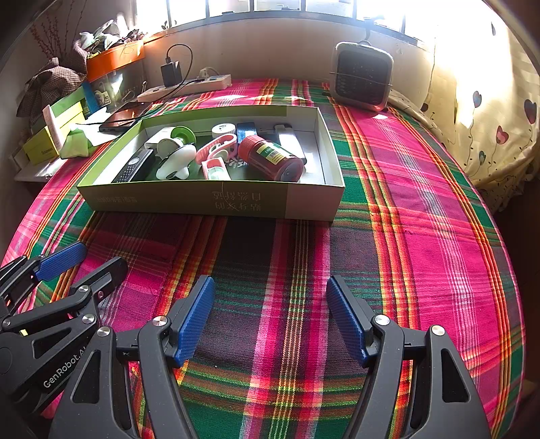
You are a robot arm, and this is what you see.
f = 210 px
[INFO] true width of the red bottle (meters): 0.026
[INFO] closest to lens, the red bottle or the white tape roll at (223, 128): red bottle
